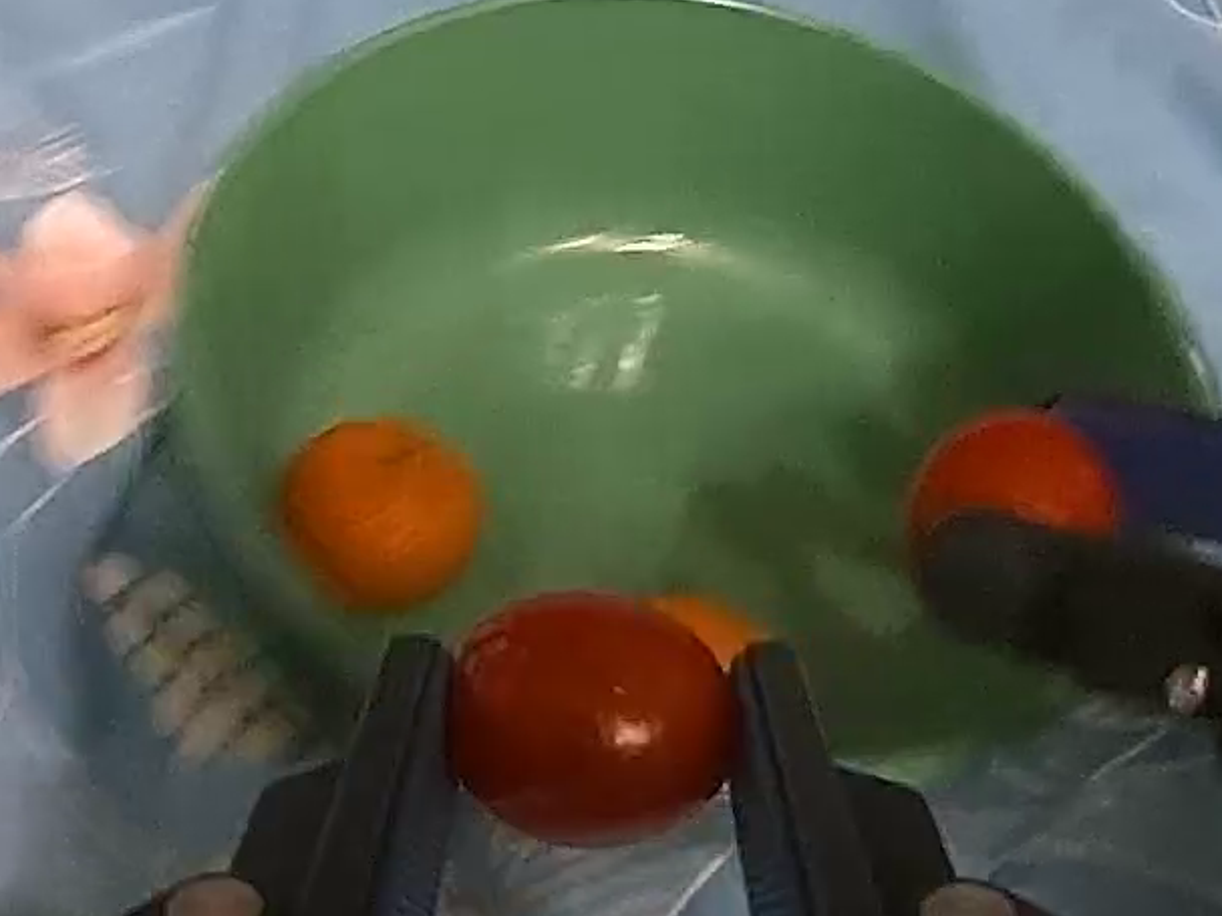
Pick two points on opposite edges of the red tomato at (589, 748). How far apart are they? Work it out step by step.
Physical span ≈ 2.3 cm
Opposite edges: (581, 844), (604, 595)
Span in pixels = √((604 - 581)² + (844 - 595)²) = 250 px
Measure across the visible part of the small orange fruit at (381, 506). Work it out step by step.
Physical span ≈ 4.0 cm
Opposite edges: (327, 429), (440, 591)
Span in pixels = √((440 - 327)² + (591 - 429)²) = 198 px
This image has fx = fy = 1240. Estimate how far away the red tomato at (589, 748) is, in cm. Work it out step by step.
Distance = focal length × physical span / span in pixels = 1240 × 2.3 / 250 = 11.4 cm
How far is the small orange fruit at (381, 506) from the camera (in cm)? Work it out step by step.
Distance = focal length × physical span / span in pixels = 1240 × 4.0 / 198 = 25.1 cm
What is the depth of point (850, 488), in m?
0.299
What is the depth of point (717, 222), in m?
0.328
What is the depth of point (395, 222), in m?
0.289
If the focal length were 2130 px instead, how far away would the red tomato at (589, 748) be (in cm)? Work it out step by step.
Distance = focal length × physical span / span in pixels = 2130 × 2.3 / 250 = 19.6 cm
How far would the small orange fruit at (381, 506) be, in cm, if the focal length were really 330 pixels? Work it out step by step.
Distance = focal length × physical span / span in pixels = 330 × 4.0 / 198 = 6.7 cm
